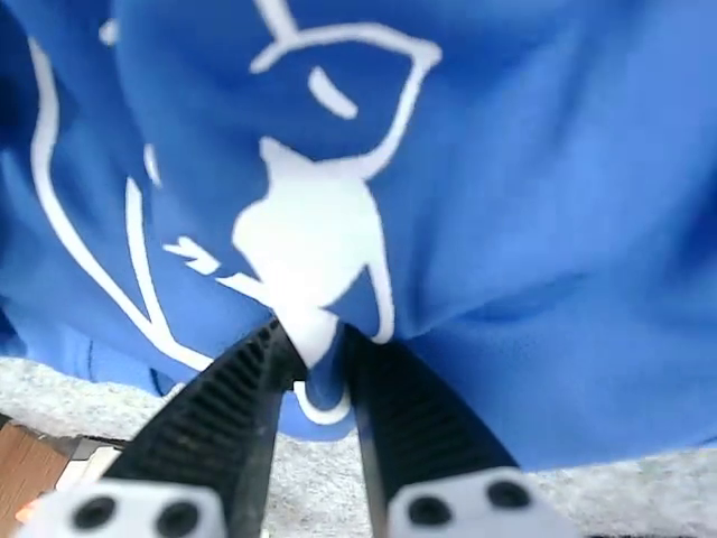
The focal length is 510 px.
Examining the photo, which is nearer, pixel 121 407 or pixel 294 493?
pixel 121 407

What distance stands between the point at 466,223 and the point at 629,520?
17.2cm

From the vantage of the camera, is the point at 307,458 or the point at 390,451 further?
the point at 307,458

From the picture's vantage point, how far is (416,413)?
95 mm

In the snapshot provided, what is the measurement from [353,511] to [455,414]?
17.5cm

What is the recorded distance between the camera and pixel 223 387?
0.330ft

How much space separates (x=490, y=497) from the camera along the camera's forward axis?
2.98 inches

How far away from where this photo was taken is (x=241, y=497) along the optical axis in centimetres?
8.2

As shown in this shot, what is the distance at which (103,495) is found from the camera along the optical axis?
0.074m

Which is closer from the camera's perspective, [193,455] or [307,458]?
[193,455]

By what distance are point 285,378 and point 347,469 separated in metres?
0.111

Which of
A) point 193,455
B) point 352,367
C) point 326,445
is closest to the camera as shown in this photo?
point 193,455

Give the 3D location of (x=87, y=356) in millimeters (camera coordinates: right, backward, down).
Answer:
(-78, -151, 28)

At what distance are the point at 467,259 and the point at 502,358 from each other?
0.032 m

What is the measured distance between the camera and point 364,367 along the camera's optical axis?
0.370 ft

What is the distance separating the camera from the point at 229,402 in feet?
0.318

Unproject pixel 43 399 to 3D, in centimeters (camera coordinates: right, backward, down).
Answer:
(-12.7, -21.0, 5.7)

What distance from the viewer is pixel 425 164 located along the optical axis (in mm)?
96

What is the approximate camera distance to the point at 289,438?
198 millimetres

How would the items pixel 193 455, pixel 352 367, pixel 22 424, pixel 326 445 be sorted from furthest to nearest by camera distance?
pixel 22 424 > pixel 326 445 > pixel 352 367 > pixel 193 455

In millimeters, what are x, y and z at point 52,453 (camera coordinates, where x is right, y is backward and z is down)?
(-148, -251, 95)

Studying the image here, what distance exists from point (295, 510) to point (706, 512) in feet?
0.578

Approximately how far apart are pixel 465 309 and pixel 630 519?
0.149 meters
